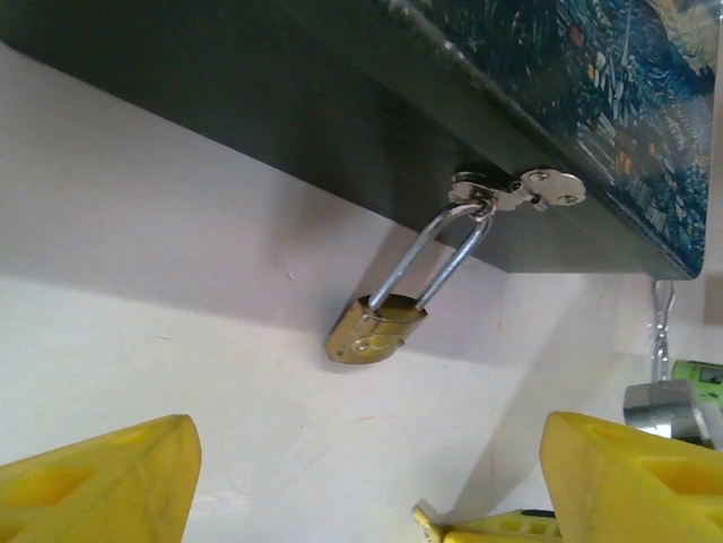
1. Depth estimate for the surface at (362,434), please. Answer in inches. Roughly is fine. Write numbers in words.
seven inches
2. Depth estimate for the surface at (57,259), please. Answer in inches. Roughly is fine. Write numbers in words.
four inches
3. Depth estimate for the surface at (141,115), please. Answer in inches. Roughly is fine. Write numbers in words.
five inches
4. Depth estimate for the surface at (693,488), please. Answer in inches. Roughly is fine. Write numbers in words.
three inches
